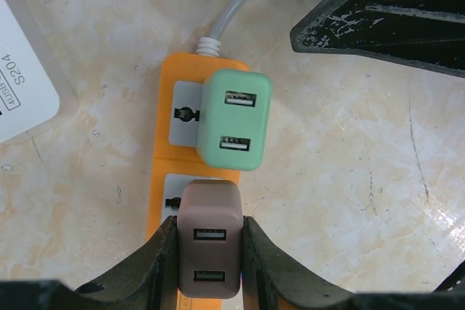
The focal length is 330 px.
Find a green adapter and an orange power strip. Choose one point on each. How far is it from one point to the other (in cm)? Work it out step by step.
Green adapter: at (235, 93), depth ~ 13.0 cm
Orange power strip: at (186, 66), depth ~ 16.9 cm
Difference across the image ~ 3.3 cm
Depth difference = 16.9 - 13.0 = 3.9 cm
Distance = sqrt(difference across the image**2 + depth difference**2) = sqrt(3.3**2 + 3.9**2) = 5.1 cm
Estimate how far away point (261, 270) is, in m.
0.089
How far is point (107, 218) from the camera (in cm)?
21.3
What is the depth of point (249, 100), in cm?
13.1
